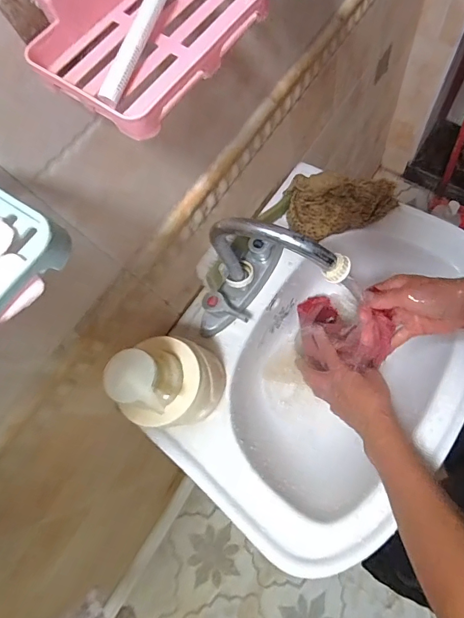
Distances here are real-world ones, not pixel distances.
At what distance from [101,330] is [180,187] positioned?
0.17 meters

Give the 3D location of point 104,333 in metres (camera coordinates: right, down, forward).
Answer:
(-0.124, 0.018, 0.451)

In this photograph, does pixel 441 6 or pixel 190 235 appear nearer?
pixel 190 235

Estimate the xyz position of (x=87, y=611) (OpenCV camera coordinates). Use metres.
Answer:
(-0.112, 0.245, 0.412)

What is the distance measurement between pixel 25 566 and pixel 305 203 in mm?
609

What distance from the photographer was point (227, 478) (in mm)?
545

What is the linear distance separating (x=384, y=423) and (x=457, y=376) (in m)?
0.14

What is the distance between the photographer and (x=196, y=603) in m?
1.20

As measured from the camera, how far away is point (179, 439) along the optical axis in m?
0.56

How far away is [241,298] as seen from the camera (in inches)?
22.55

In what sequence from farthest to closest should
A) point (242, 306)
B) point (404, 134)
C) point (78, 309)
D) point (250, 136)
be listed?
point (404, 134)
point (242, 306)
point (250, 136)
point (78, 309)

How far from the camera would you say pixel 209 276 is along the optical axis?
52.9cm

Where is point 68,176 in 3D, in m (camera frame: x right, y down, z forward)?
(-0.112, -0.098, 0.297)

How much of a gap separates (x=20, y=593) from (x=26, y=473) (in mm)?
276

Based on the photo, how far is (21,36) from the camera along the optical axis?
0.709 feet

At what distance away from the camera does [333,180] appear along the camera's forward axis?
56.3 cm

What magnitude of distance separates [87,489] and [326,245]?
1.637 feet

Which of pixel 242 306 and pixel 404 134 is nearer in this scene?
pixel 242 306

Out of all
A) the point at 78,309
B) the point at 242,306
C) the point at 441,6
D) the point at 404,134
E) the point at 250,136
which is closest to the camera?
the point at 78,309

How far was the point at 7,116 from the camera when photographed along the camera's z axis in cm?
23.9

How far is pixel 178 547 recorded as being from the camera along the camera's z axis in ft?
3.95

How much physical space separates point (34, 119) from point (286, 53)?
31.9cm

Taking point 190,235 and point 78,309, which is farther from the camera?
point 190,235
